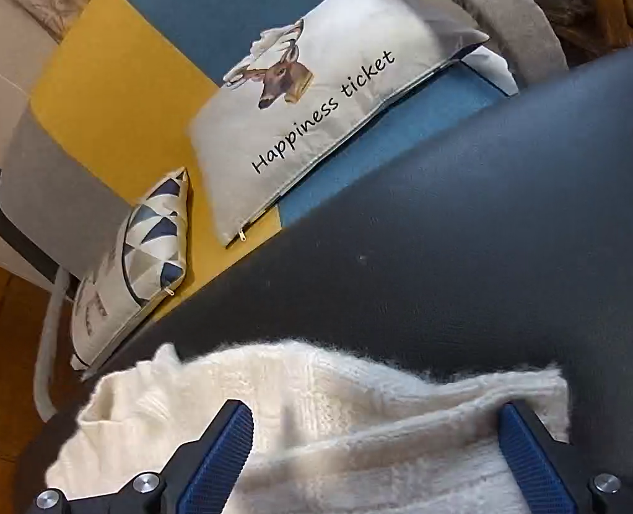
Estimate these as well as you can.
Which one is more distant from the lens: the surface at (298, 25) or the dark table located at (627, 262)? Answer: the surface at (298, 25)
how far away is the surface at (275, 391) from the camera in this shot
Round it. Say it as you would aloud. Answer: seventeen centimetres
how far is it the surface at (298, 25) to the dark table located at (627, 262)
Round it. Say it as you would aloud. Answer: seventy-two centimetres
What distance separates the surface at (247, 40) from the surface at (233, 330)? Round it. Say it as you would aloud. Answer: seventy-four centimetres
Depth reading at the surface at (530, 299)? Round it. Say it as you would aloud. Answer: fourteen centimetres
